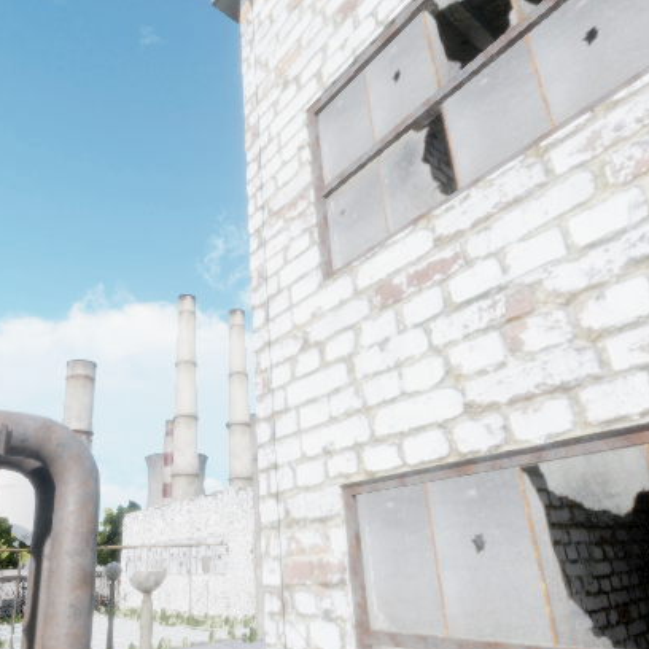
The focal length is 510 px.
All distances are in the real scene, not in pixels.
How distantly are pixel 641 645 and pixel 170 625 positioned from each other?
2719 cm

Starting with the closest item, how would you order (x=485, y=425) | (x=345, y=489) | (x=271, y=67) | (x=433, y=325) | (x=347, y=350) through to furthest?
(x=485, y=425), (x=433, y=325), (x=345, y=489), (x=347, y=350), (x=271, y=67)

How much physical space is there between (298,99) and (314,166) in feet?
3.25

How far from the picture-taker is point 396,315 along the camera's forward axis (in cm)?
408

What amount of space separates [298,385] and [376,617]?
6.77 ft

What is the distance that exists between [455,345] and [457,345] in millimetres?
12

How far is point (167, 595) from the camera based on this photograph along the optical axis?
34094 millimetres

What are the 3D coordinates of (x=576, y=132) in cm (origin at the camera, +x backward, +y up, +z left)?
(-340, 112, -149)

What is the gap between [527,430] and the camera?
310 centimetres

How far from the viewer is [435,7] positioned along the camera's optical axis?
499 cm

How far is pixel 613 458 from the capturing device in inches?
273

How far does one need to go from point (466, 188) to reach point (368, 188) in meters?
3.95

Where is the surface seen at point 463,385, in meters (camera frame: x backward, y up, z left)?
(-3.49, -0.43, -0.91)

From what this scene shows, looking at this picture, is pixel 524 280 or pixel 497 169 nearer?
pixel 524 280

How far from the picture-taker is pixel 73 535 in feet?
19.6

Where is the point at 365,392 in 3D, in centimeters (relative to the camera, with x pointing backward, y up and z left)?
(-412, -57, -31)

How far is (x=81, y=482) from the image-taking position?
628 cm

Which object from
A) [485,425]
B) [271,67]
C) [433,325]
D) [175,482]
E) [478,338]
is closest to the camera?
[485,425]

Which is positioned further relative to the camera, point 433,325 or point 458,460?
point 433,325

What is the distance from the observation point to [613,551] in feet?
29.2

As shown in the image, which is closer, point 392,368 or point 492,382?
point 492,382

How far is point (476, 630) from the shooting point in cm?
577

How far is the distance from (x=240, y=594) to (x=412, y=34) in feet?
100
